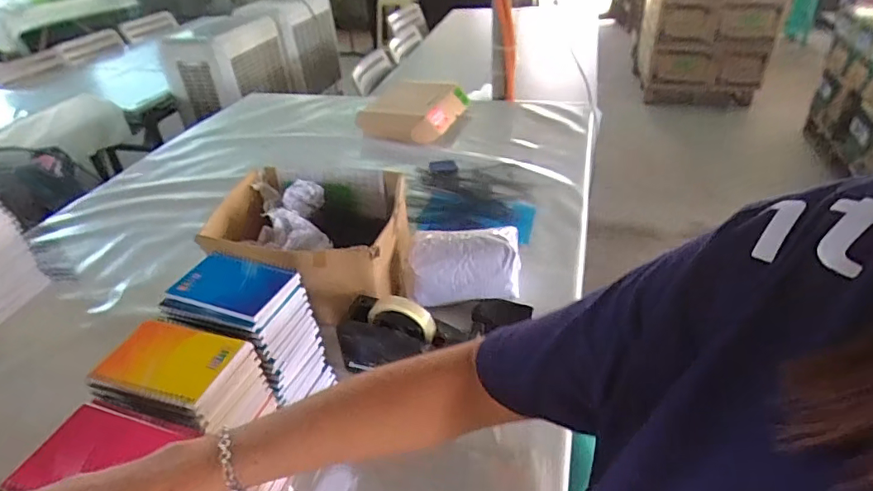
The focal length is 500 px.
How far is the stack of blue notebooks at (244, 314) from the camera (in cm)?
63.0
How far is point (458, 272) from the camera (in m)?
0.796
